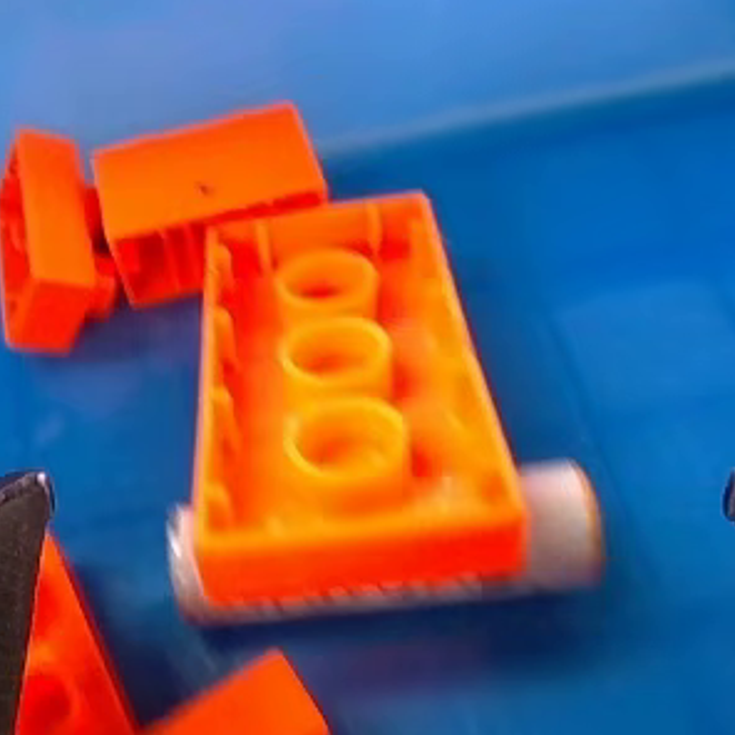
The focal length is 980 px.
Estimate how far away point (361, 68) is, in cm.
16.5
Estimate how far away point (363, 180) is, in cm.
17.0
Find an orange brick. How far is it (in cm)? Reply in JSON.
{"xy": [239, 165], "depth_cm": 15.4}
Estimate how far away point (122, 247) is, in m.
0.152
